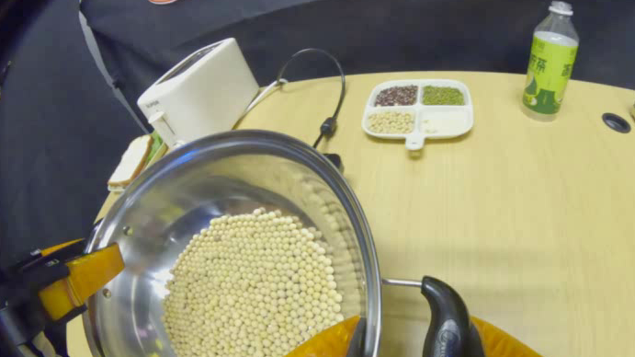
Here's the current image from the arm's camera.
If I'm looking through this camera, how far away is the point at (499, 40)? [centimeters]

47.4 centimetres

Where along the depth axis is the point at (577, 237), counting from the camera? [centimeters]

21.5 centimetres

please estimate depth for the point at (374, 128)
[centimeters]

40.9 centimetres

distance camera the point at (191, 132)
[centimeters]

47.0 centimetres

Is the point at (444, 173) in excess of 20 centimetres from the lens? (yes/no)

yes

How far apart are the point at (577, 237) and the point at (191, 132) in real space, point to point? [centimeters]

57.7 centimetres

I'd like the distance from the camera to the point at (289, 46). [centimeters]

62.0 centimetres

